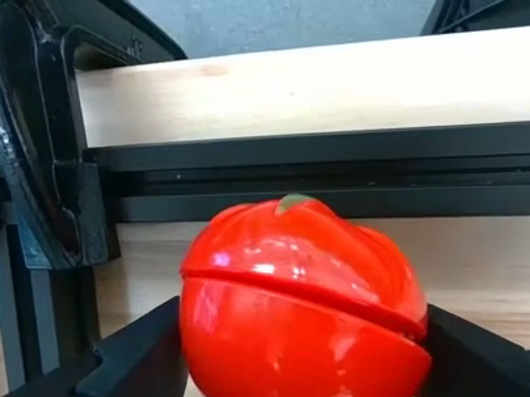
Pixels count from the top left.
Tell me the gap between the fingertips and the red tomato. No need to be exact. Reply in plain English.
=> Distance is 4 cm.
